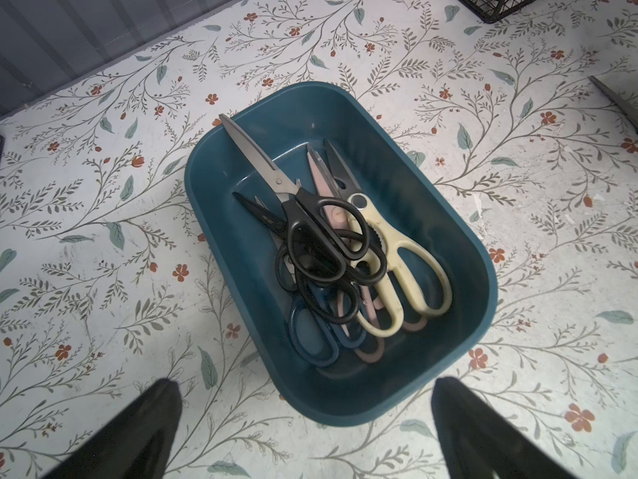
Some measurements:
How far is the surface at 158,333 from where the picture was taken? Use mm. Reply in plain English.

The depth is 244 mm.

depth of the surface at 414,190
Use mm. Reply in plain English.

I'd say 221 mm.

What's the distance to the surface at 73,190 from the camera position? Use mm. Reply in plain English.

The surface at 73,190 sits about 302 mm away.

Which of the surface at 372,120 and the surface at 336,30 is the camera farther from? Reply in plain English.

The surface at 336,30 sits farther back.

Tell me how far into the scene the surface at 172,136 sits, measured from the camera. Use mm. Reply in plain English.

It's about 321 mm away.

